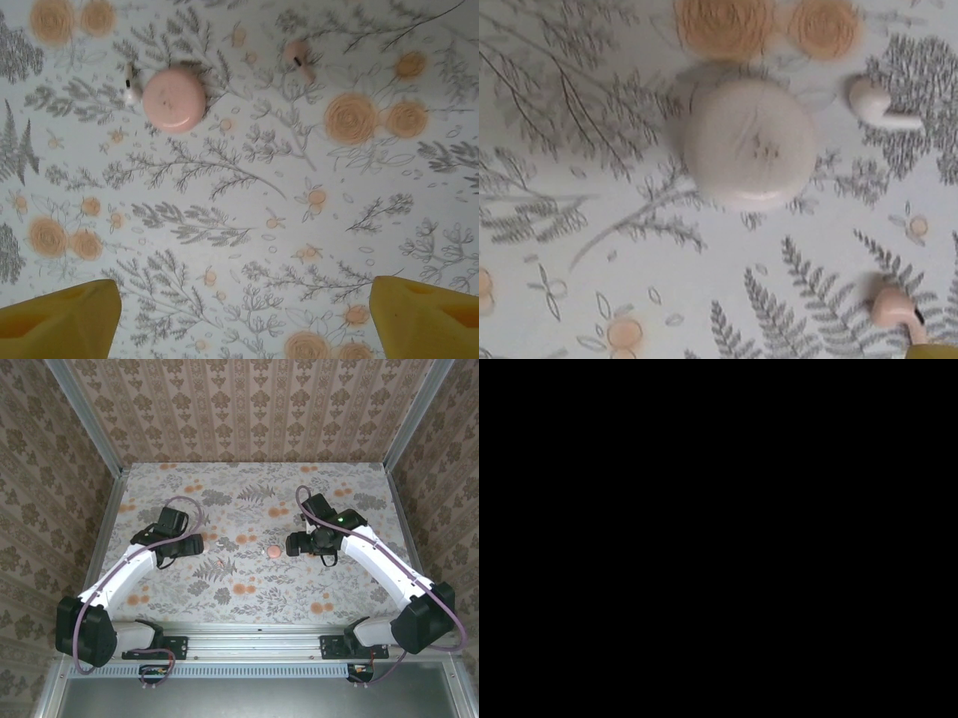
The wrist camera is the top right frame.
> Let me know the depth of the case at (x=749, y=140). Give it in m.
0.191
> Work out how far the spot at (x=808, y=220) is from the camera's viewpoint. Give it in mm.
217
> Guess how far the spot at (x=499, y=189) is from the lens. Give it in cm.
19.4
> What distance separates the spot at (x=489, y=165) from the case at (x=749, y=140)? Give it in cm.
9.6
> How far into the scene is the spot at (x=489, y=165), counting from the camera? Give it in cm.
19.4
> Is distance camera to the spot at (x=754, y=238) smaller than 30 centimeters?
Yes
